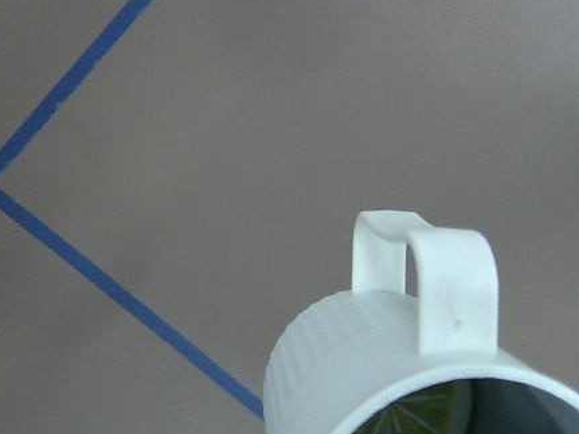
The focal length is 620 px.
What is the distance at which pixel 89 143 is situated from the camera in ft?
1.197

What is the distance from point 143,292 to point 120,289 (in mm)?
14

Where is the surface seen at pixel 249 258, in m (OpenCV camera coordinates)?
(-0.026, 0.026, 0.397)

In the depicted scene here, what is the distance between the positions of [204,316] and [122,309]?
5.2 cm

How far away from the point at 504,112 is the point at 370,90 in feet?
0.287

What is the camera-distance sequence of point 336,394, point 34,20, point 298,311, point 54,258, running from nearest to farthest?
point 336,394 → point 34,20 → point 54,258 → point 298,311

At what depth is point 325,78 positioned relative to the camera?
1.241 feet

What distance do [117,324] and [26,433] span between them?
9.4cm

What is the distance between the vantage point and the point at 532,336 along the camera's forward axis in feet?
1.441

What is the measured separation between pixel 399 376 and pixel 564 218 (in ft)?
1.038

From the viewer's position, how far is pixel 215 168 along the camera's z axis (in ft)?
1.248

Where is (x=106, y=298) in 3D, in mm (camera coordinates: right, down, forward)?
(-114, 51, 388)

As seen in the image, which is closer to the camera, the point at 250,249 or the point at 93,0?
the point at 93,0

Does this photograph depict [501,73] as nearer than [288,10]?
No

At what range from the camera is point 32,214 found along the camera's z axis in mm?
369

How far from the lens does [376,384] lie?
0.489 ft

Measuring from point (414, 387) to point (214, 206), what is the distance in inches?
9.98

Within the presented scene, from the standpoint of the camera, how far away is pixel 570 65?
400 millimetres

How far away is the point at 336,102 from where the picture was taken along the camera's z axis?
38.3 centimetres

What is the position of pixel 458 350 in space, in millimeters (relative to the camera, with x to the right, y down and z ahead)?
(41, 32, 157)

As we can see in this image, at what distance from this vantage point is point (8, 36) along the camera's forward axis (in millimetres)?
344

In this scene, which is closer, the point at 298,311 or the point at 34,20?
the point at 34,20

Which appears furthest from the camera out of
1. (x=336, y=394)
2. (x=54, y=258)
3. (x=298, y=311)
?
(x=298, y=311)
